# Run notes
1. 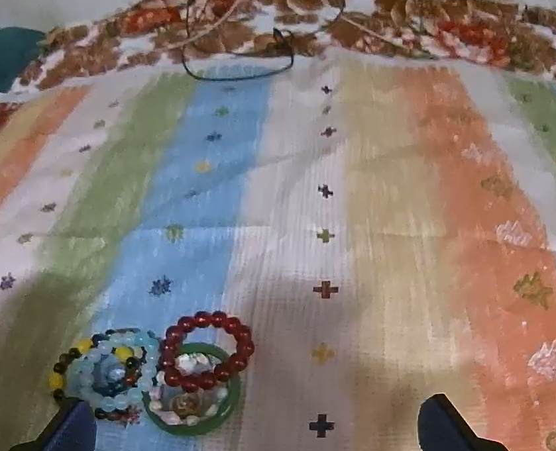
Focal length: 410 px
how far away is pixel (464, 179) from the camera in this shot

41.2 centimeters.

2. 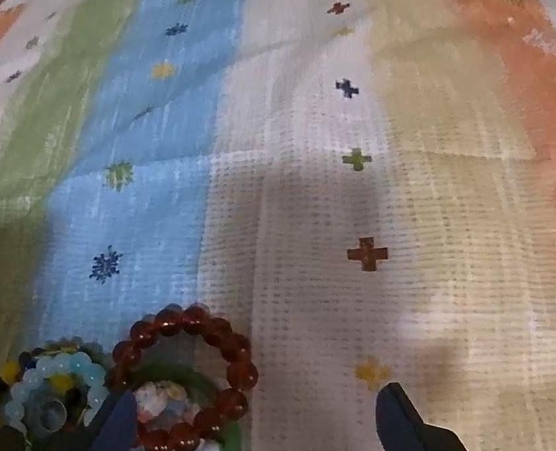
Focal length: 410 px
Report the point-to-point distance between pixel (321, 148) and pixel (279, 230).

5.7 centimeters.

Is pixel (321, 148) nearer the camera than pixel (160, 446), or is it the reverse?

Pixel (160, 446).

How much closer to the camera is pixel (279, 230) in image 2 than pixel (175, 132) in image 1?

31.3 centimeters.

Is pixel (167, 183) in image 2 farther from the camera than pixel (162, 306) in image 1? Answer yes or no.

No.

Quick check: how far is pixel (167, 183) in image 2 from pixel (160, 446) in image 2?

14.5 centimeters.

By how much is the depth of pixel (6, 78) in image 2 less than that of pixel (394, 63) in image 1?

27.8 centimeters.

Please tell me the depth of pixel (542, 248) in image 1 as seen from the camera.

33.9 centimeters.

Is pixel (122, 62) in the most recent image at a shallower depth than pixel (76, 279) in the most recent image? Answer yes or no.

No.

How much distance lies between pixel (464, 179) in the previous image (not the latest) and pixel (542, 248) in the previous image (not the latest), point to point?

11.4 centimeters.

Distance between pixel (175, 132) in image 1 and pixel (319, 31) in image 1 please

37.8 centimeters.

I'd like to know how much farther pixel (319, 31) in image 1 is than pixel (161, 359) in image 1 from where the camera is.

42.5 centimeters.

